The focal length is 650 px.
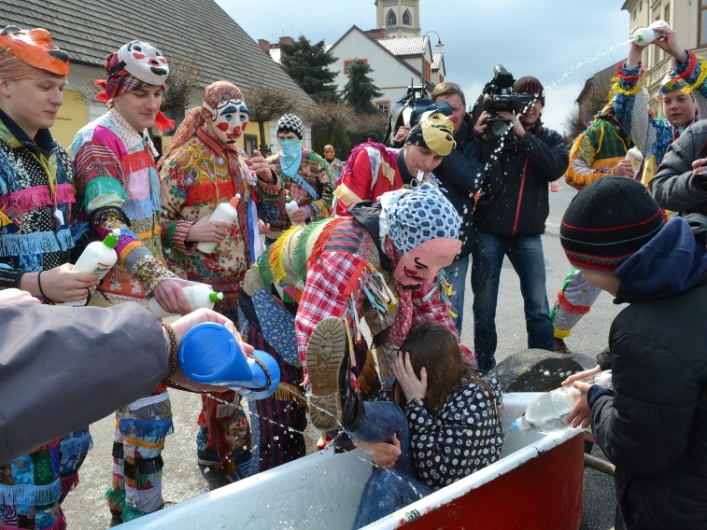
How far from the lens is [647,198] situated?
180cm

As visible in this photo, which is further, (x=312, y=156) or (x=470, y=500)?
(x=312, y=156)

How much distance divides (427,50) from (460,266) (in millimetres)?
61293

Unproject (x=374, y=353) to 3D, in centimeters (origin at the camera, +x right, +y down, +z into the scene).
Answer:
(10, 43, 318)

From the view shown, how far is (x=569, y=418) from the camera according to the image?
2.19 m

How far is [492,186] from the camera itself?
4315mm

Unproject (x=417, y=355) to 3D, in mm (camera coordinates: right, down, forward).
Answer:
(240, 344, 2479)

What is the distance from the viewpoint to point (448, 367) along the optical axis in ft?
8.05

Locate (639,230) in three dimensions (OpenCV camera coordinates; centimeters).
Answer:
(77, -9, 178)

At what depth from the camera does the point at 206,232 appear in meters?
3.20

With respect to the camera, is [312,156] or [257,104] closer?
[312,156]

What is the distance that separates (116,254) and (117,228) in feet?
0.96

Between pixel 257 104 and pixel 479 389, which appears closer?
pixel 479 389

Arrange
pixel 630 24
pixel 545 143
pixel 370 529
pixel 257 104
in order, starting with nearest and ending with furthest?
pixel 370 529
pixel 545 143
pixel 257 104
pixel 630 24

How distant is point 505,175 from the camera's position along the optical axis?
431cm

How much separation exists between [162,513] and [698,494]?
156cm

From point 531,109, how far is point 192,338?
11.7 ft

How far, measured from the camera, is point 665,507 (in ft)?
5.94

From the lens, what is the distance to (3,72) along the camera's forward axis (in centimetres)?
233

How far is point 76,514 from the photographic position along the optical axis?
10.2 feet

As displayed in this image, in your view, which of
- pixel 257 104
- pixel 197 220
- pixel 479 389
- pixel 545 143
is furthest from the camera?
pixel 257 104

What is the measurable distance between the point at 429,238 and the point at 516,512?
1.05 meters

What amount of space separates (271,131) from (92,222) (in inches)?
758
